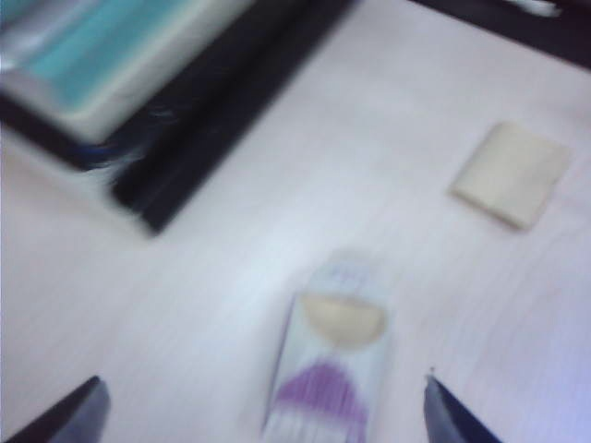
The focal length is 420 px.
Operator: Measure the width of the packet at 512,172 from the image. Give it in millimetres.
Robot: 54
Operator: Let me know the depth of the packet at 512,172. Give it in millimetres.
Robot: 276
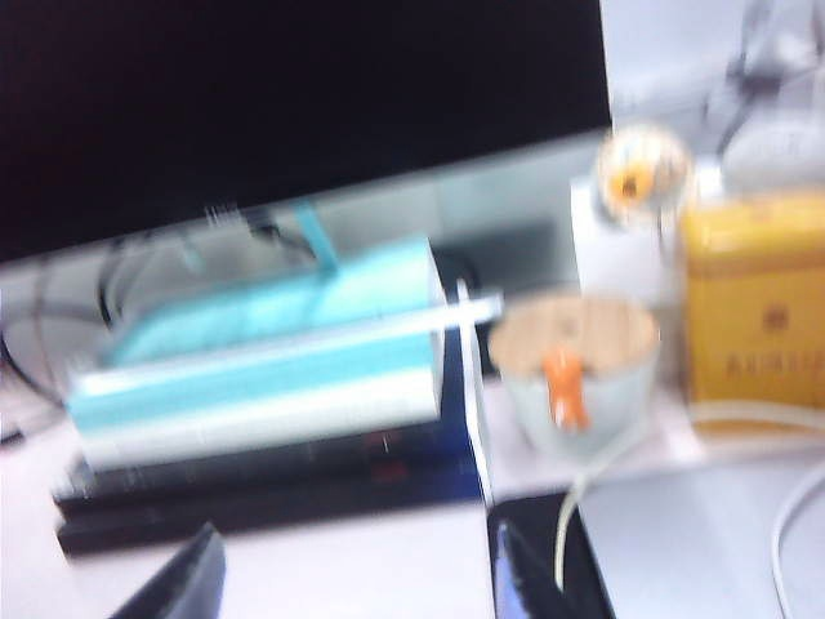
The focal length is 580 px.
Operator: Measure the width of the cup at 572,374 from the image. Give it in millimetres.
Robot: 93
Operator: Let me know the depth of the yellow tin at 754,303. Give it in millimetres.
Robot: 332
